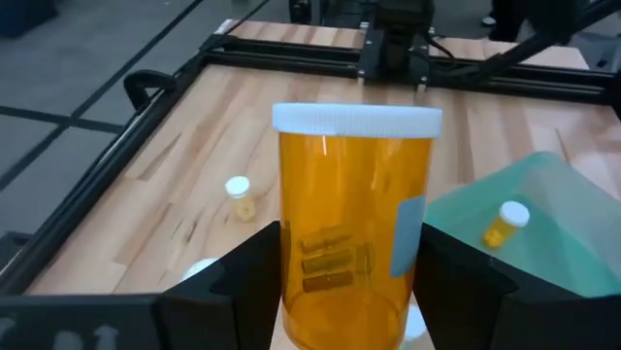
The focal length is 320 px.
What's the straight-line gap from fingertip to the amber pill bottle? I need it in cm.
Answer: Approximately 3.4 cm.
